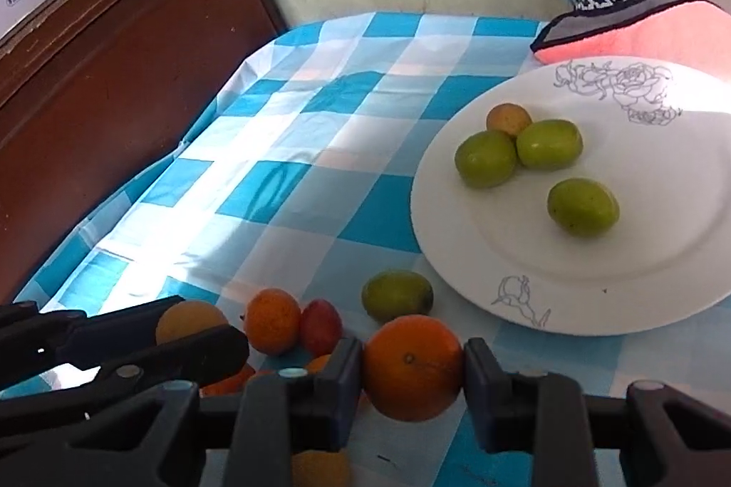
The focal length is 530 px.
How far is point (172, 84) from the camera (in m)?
0.45
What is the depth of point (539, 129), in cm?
27.6
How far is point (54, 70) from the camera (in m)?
0.34
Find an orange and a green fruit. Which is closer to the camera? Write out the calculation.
Orange: pixel (414, 377), depth ≈ 12.7 cm
Green fruit: pixel (397, 295), depth ≈ 24.0 cm
Depths: 12.7 < 24.0
Answer: orange
